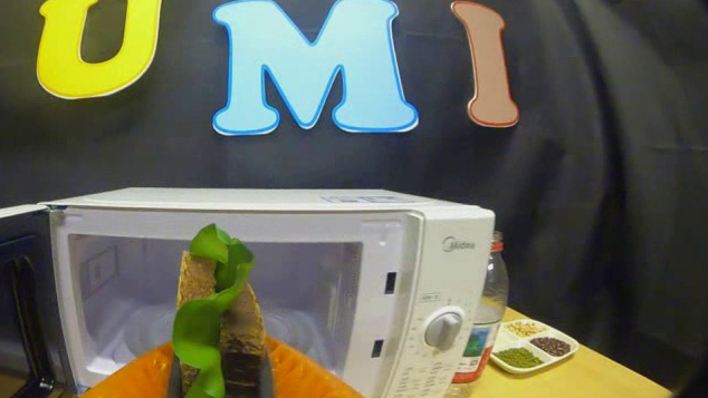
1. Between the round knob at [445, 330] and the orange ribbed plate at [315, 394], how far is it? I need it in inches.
Just about 9.3 inches.
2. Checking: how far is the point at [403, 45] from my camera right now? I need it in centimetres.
Maybe 61.6 centimetres.
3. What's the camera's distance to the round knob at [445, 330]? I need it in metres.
0.302 metres or so.
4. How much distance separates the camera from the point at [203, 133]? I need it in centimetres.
Estimated at 56.0 centimetres.
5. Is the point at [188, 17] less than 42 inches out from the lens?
yep
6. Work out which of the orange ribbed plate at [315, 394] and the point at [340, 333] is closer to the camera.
That's the orange ribbed plate at [315, 394].
